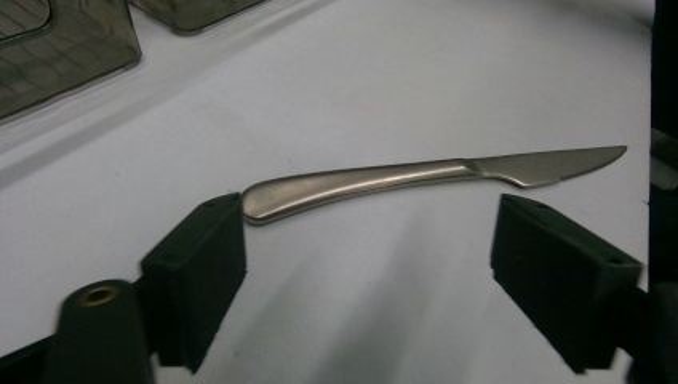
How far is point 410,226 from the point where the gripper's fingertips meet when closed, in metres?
0.046

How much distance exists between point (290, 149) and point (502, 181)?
4.34 inches

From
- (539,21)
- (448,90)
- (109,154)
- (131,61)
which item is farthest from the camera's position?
(539,21)

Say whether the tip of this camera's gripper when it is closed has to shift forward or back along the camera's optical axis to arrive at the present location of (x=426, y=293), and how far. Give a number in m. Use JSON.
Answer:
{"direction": "forward", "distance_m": 0.022}

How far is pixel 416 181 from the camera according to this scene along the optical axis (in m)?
0.166

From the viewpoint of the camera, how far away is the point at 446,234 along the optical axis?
0.506 ft

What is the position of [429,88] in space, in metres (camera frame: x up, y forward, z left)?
(0.065, 0.219, -0.057)

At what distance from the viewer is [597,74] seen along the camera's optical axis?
0.890ft

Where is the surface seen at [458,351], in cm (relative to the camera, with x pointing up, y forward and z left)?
(-5.7, 12.4, -4.3)

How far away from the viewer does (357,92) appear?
204mm

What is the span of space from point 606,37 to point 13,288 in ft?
1.460

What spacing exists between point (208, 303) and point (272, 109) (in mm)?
129

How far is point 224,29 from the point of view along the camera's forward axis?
218 mm

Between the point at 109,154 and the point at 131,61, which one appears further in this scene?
the point at 131,61

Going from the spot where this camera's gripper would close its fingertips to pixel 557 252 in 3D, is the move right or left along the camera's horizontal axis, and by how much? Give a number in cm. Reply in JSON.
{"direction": "right", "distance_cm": 3.6}

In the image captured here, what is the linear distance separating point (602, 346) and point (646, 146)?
0.224 meters

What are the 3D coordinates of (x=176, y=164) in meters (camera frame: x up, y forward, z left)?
(0.012, 0.152, 0.071)

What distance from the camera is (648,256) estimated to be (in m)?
0.167

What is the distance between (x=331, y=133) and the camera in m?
0.179

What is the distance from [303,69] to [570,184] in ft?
0.539

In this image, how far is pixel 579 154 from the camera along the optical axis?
0.202 m

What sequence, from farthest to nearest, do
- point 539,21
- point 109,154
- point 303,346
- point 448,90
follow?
point 539,21, point 448,90, point 109,154, point 303,346

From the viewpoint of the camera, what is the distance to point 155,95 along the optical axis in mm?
174

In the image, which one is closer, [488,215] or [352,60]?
[488,215]

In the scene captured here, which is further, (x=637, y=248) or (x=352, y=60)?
(x=352, y=60)

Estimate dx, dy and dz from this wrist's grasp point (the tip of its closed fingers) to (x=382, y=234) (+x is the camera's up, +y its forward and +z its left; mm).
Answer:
(-11, 35, -9)

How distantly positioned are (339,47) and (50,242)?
0.614 feet
